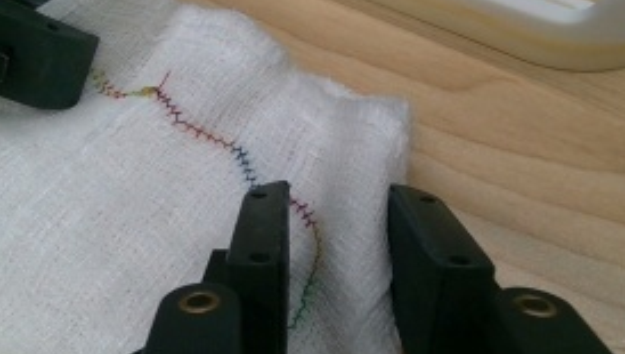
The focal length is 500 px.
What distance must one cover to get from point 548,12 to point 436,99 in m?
0.035

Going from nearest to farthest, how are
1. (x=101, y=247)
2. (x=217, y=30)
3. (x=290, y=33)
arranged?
(x=101, y=247)
(x=217, y=30)
(x=290, y=33)

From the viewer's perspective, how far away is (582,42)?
5.25 inches

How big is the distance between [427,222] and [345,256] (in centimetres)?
1.7

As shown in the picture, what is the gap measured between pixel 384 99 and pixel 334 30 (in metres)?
0.050

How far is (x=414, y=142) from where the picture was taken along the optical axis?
0.132 meters

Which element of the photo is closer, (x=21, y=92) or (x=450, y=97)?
(x=21, y=92)

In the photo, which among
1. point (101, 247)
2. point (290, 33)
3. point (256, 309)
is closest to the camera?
point (256, 309)

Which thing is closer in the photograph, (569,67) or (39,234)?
(39,234)

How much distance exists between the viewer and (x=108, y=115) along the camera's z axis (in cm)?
12.1

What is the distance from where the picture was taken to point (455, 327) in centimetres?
7.1

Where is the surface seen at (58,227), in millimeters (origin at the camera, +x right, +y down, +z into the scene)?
(-52, 10, 99)

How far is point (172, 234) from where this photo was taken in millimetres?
98

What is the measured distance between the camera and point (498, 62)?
0.477 ft

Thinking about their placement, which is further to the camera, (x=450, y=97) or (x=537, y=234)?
(x=450, y=97)

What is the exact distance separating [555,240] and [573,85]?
0.050 metres

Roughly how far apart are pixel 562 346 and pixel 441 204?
0.034m

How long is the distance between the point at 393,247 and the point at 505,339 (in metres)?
0.030

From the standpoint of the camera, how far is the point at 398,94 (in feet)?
0.465

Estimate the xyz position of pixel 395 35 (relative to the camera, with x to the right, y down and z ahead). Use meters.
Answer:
(0.025, -0.043, 0.155)

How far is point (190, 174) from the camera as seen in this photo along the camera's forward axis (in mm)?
106

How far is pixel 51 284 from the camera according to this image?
9.4cm

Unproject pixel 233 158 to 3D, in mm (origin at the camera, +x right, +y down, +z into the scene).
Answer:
(-17, -4, 110)
